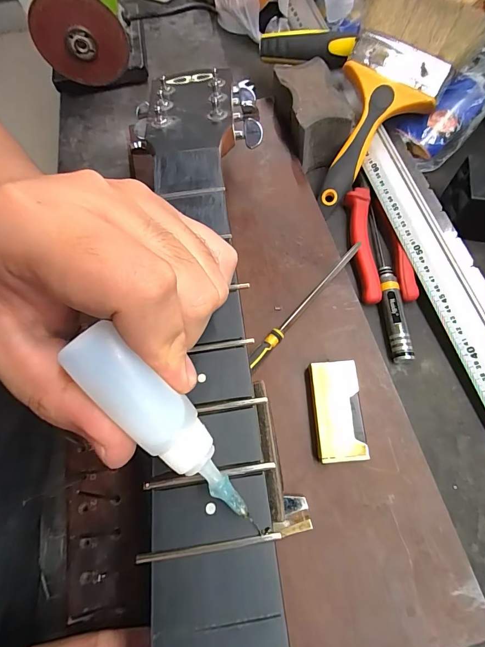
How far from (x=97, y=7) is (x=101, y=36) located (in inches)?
0.99

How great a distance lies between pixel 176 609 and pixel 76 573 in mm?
146

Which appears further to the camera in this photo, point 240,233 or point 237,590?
point 240,233

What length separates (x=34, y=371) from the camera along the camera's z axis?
12.1cm

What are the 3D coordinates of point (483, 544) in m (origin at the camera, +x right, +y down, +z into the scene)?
(0.172, 0.155, 0.239)

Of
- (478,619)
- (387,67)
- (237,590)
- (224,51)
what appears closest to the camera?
(237,590)

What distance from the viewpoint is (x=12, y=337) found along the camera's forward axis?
0.125 m

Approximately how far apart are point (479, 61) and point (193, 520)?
17.99 inches

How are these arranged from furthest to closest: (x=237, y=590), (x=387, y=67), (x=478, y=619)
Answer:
(x=387, y=67)
(x=478, y=619)
(x=237, y=590)

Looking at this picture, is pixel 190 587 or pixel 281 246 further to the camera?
pixel 281 246

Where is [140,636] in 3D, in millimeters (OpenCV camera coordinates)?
(-59, 184, 220)

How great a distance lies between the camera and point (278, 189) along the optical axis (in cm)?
33.1

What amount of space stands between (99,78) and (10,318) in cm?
38.2

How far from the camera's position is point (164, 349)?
0.116m

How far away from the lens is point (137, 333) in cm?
10.9

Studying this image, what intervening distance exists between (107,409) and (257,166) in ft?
1.004

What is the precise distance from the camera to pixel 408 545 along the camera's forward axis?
223 mm

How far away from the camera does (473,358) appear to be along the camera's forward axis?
26.3 centimetres

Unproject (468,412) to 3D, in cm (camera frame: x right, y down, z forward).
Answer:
(18.4, 7.1, 26.5)

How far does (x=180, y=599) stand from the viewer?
138mm

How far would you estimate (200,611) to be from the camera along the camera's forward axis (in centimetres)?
13.6

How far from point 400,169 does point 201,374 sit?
283mm
